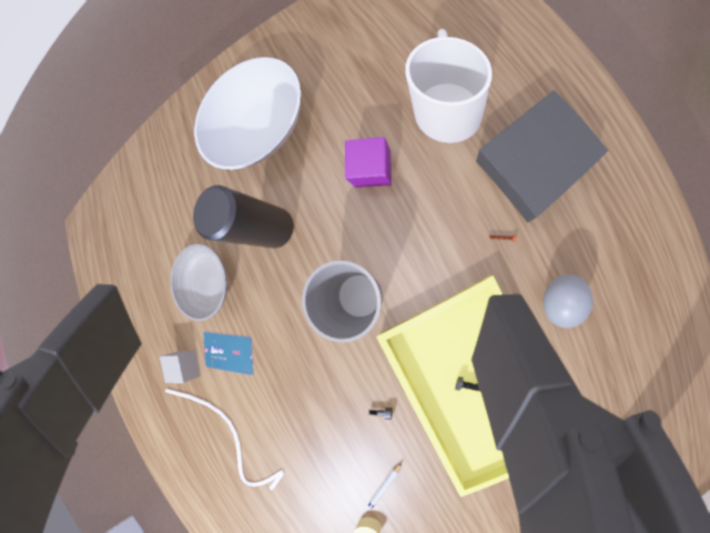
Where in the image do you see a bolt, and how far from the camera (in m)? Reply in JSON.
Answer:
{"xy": [504, 238], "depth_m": 0.340}

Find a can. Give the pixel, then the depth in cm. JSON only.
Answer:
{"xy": [241, 219], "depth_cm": 29.4}

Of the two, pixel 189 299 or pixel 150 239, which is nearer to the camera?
pixel 189 299

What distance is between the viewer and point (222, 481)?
0.44 metres

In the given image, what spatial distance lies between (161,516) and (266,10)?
123.97 inches

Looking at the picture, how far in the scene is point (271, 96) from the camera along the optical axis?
0.42 m

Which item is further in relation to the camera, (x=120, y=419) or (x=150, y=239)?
(x=120, y=419)

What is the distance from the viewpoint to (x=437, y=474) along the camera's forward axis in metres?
0.36

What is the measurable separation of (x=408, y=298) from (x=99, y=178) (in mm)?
650

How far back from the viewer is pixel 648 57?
0.86 metres

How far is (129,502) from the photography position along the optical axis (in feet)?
5.28

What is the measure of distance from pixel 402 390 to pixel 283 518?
30.6 cm

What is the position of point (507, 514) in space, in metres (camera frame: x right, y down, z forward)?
(0.208, 0.338, 0.330)

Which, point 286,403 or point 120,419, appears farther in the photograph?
point 120,419

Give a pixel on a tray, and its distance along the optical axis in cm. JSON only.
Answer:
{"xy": [434, 381], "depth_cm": 36.0}

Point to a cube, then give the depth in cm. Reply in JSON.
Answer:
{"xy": [368, 162], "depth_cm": 34.0}

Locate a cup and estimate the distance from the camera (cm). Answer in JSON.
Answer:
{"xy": [342, 301], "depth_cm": 38.8}

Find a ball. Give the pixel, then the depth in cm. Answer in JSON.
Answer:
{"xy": [567, 301], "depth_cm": 27.8}

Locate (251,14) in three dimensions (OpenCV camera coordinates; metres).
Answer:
(-0.556, -1.347, 1.363)

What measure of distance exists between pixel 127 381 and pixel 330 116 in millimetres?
581

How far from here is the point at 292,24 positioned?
0.42 meters

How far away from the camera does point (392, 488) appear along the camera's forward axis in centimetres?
37.2

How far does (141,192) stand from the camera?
488 mm
